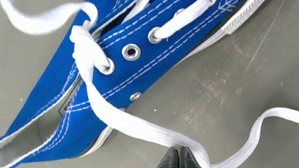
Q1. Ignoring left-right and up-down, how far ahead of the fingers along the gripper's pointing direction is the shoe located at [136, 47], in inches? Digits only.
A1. 1.6

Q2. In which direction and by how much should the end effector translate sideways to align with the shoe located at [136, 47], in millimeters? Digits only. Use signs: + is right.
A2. -22

